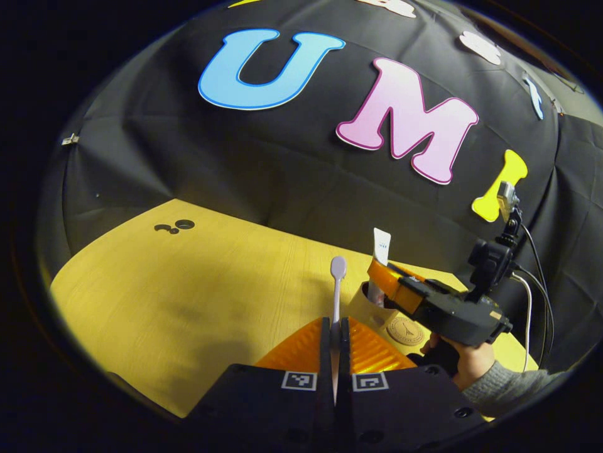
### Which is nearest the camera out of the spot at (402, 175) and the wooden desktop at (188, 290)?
The wooden desktop at (188, 290).

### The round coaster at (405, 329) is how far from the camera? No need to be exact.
0.30 meters.

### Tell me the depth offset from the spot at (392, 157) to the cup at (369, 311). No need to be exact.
-0.19 meters.

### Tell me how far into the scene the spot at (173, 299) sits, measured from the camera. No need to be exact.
0.25 meters.

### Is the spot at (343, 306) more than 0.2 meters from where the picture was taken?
Yes.

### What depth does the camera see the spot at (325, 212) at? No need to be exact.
0.54 meters.

